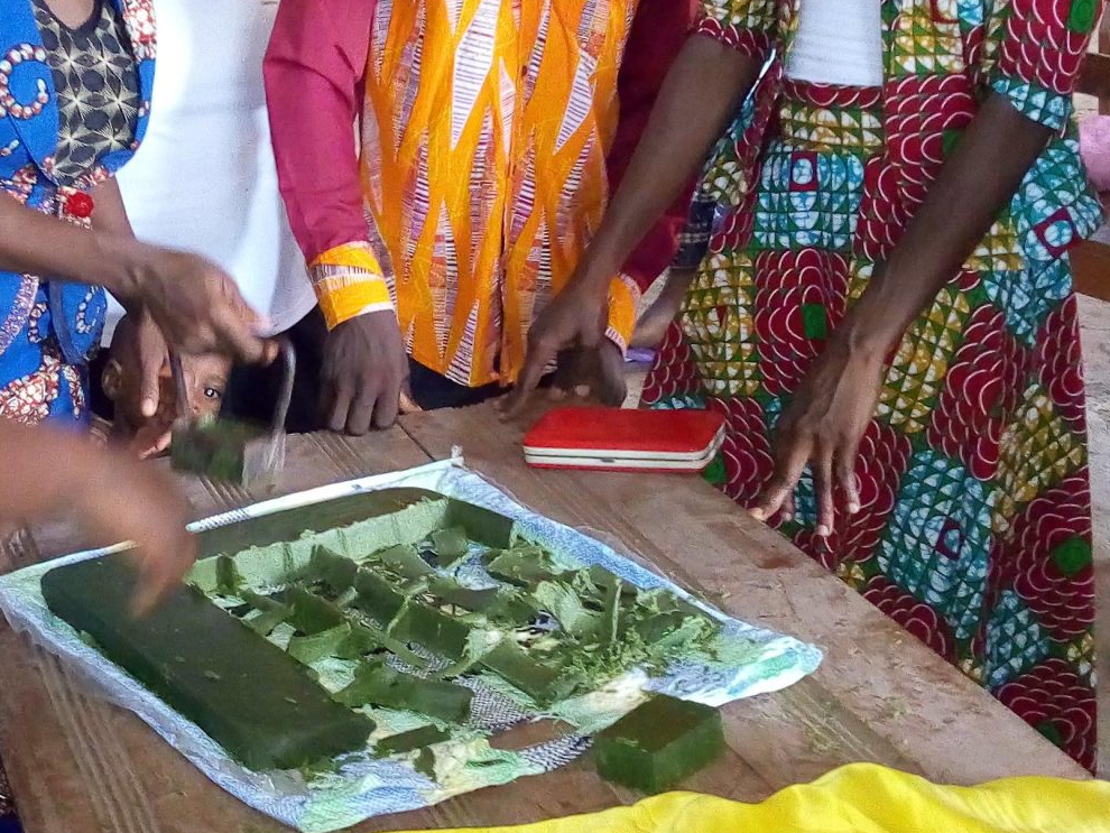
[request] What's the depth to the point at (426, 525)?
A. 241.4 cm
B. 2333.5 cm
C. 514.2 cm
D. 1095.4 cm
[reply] A
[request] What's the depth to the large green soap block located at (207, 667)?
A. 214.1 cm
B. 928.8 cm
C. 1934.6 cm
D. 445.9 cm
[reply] A
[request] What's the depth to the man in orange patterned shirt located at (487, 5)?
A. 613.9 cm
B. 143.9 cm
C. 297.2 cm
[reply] C
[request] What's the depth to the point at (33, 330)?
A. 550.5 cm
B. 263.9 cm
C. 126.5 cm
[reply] B
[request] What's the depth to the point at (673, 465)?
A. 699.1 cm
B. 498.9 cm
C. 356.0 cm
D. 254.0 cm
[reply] D
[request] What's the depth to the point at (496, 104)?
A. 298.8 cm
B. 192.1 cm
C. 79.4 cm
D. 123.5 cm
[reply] A
